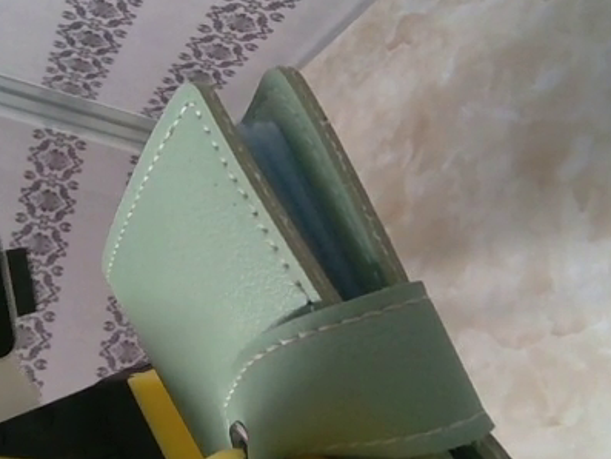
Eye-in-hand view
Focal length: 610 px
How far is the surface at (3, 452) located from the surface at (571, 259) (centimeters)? About 27.2 centimeters apart.
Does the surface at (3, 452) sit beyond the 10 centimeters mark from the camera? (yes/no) Yes
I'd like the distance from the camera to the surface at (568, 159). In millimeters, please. Maybe 331 millimeters.
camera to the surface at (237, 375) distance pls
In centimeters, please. Looks like 8.7 centimeters.
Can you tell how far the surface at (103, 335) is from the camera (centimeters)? 76.6 centimeters or so.
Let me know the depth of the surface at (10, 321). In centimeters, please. Roughly 18.2 centimeters.
